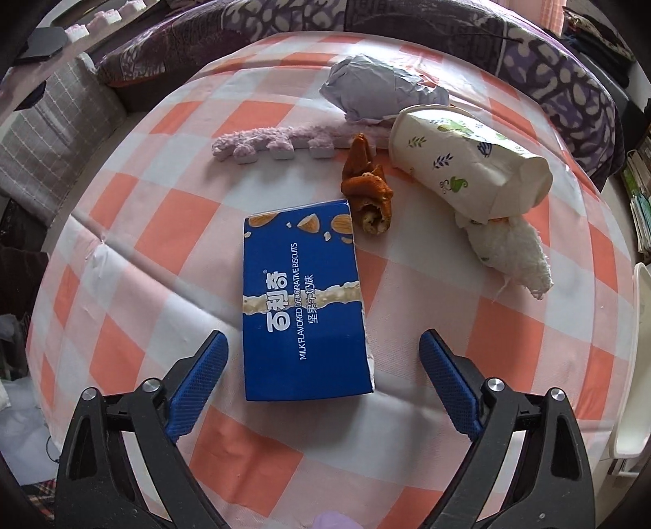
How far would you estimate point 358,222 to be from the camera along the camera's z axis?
139mm

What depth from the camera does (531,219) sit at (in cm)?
13.2

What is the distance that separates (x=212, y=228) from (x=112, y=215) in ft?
0.41

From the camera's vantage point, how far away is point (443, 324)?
0.12 meters

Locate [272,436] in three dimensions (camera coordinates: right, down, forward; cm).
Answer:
(-2.7, 8.5, 10.2)

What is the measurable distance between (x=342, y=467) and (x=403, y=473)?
32 millimetres

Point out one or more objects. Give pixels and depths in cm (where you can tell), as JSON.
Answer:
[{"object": "white tissue", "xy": [511, 254], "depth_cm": 10.1}, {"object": "white bin", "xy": [638, 366]}, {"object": "paper cup", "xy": [464, 171], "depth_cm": 9.5}, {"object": "orange peel", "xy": [367, 191], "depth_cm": 12.2}, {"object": "blue box", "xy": [303, 301], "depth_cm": 10.7}]

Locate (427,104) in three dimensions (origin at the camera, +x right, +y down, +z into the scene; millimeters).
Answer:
(63, -100, 123)

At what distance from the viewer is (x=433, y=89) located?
12.3 cm

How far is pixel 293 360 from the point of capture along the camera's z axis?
3.88 inches

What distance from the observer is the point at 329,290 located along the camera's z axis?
0.354ft

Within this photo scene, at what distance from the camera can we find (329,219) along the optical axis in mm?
119

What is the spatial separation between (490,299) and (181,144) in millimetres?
268

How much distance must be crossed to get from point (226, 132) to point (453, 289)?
0.21 m

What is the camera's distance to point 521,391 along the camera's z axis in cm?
9.7

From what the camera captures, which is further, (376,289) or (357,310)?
(376,289)

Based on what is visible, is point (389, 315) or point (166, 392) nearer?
point (166, 392)

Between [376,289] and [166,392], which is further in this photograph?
[376,289]
